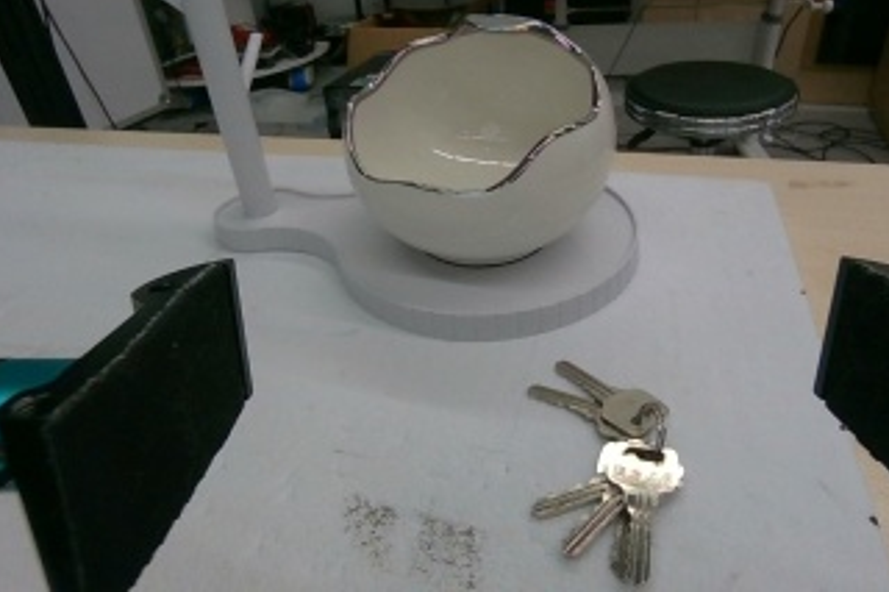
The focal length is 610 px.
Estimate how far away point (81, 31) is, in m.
2.156
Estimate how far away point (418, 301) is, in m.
0.287
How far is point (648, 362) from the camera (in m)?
0.261
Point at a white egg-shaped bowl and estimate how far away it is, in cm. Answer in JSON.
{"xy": [482, 120], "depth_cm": 34.5}
